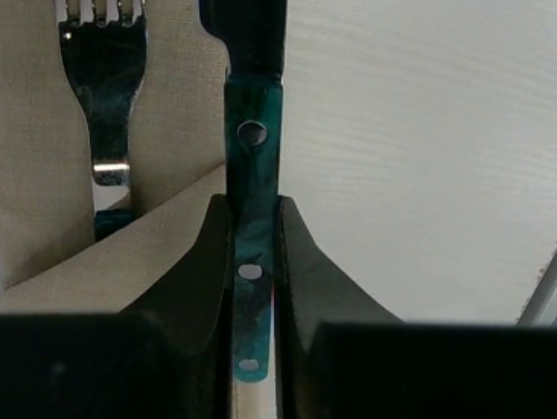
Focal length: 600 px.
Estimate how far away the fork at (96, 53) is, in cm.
16.4
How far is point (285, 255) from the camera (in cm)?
10.6
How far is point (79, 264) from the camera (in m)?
0.18
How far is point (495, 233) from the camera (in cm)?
24.5
